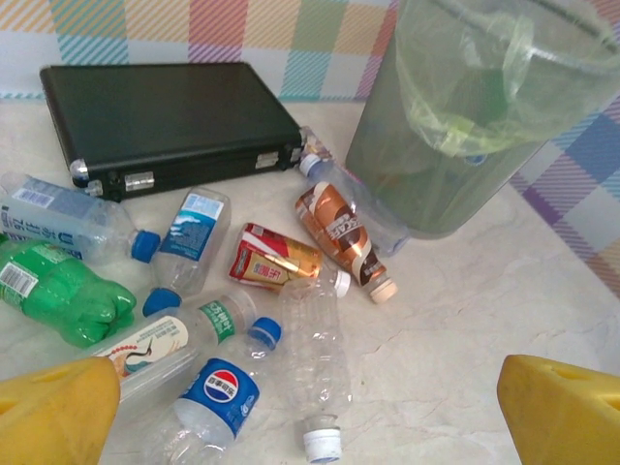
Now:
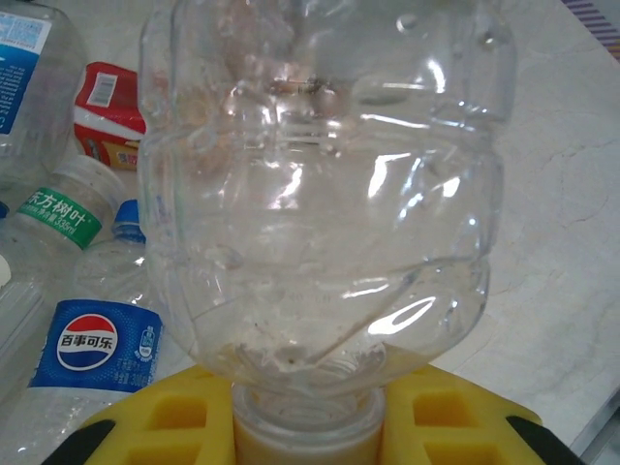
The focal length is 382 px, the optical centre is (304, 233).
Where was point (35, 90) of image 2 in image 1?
[211, 239]
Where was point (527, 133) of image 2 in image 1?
[519, 313]
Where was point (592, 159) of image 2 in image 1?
[572, 341]
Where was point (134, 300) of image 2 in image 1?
[250, 374]
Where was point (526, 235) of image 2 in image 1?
hidden
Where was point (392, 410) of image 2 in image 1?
on the gripper
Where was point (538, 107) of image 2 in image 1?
[527, 295]
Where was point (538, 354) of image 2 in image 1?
out of view
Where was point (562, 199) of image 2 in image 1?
hidden
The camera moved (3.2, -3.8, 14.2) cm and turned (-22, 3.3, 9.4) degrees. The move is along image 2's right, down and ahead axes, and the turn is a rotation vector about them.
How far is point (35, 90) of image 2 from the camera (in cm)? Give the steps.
In image 1: (211, 239)
Lens distortion: small
Corrected for the turn = (211, 239) rotated by (22, -3.3, -9.4) degrees = (170, 104)
Parallax in x = 170 - 35 = 135 px
Pixels from centre = 170 - 304 = -134 px
Depth = (focal length × move right - pixels from centre × move ahead) / parallax = (382 × 3.2 - (-134) × 14.2) / 135 = (1222.4 - (-1902.8)) / 135 = 3125.2 / 135 = 23.1 cm
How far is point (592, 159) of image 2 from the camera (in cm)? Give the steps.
In image 1: (572, 341)
Lens distortion: small
Corrected for the turn = (572, 341) rotated by (22, -3.3, -9.4) degrees = (539, 150)
Parallax in x = 539 - 592 = -53 px
Pixels from centre = 539 - 304 = 235 px
Depth = (focal length × move right - pixels from centre × move ahead) / parallax = (382 × 3.2 - 235 × 14.2) / (-53) = (1222.4 - 3337) / (-53) = -2114.6 / (-53) = 39.9 cm
